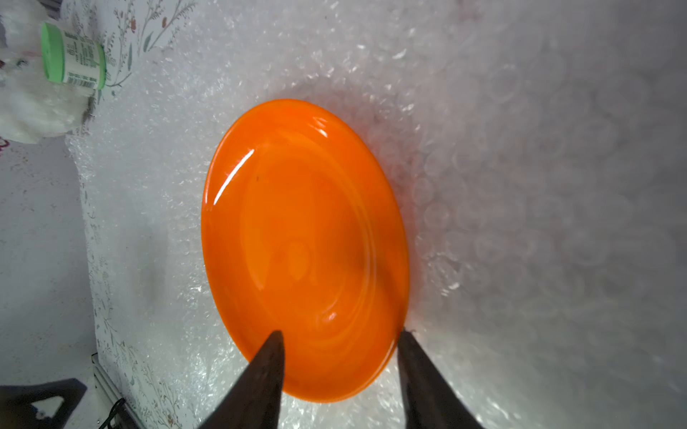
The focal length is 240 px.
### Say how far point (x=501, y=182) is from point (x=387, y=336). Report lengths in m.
0.077

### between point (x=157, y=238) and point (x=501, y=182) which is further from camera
point (x=157, y=238)

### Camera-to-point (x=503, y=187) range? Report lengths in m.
0.093

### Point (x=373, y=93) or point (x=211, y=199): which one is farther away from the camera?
point (x=211, y=199)

